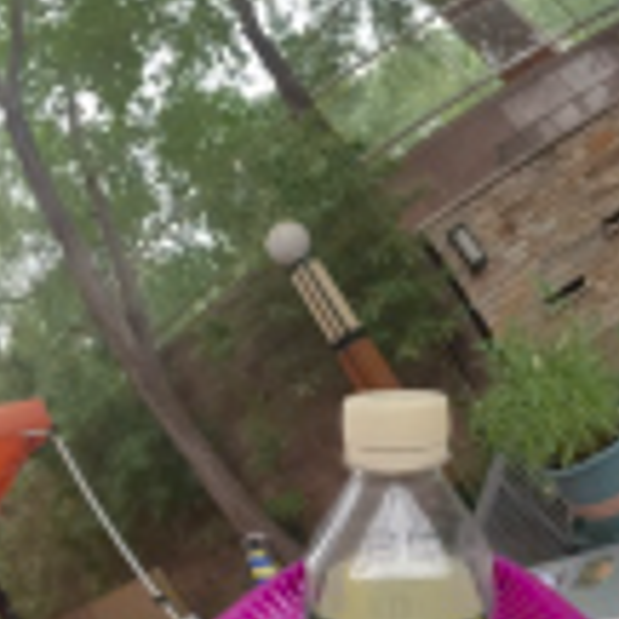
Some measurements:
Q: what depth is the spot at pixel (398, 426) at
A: approximately 12 cm
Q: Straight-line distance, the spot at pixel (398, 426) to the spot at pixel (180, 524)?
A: approximately 367 cm
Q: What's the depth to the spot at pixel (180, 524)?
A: approximately 332 cm
